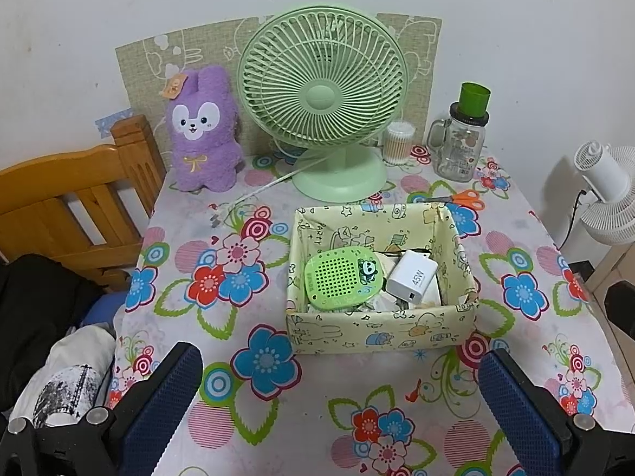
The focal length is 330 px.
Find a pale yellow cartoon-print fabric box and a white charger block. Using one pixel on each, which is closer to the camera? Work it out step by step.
Pale yellow cartoon-print fabric box: at (393, 227), depth ≈ 43.5 cm
White charger block: at (408, 281), depth ≈ 39.3 cm
Comparison: 39.3 < 43.5
Closer to the camera: white charger block
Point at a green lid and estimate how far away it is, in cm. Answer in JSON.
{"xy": [474, 96], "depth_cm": 48.2}
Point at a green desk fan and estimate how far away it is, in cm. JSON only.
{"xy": [321, 73], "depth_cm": 35.3}
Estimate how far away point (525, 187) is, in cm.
85.8
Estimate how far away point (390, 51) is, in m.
0.35
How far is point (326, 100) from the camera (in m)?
0.38
